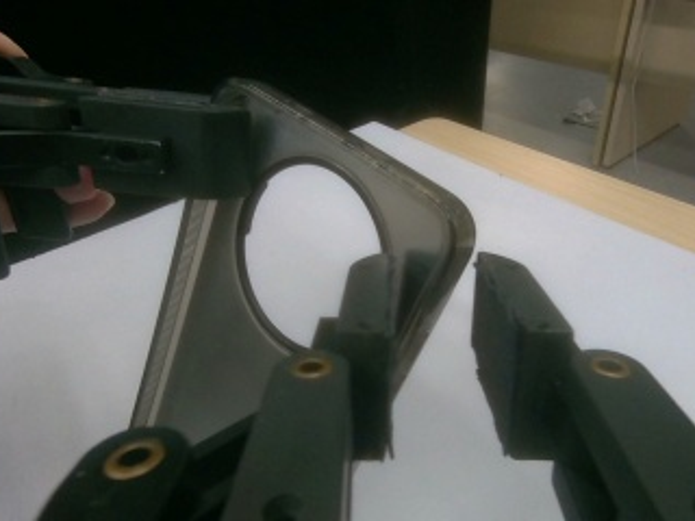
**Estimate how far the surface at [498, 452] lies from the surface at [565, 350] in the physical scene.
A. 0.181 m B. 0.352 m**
A

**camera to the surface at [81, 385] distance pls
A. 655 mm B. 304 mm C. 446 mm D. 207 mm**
B

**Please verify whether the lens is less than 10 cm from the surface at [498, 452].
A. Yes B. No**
B

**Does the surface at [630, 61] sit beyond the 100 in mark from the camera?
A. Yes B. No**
B

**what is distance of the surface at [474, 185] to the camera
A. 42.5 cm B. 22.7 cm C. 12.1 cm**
A

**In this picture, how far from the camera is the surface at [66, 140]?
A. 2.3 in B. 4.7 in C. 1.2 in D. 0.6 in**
B

